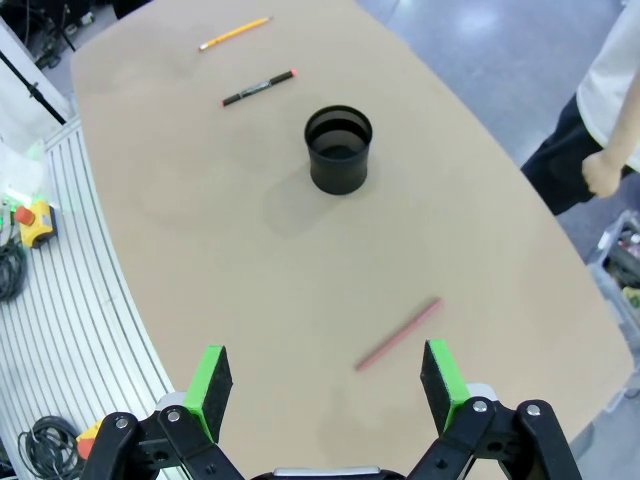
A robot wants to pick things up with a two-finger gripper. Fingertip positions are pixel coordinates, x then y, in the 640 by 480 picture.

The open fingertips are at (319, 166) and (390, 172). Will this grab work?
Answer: No

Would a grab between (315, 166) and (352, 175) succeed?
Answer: No

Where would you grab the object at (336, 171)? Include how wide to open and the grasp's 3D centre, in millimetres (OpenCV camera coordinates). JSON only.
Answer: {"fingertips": [[301, 161], [370, 169]], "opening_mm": 87, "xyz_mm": [20, -103, 443]}

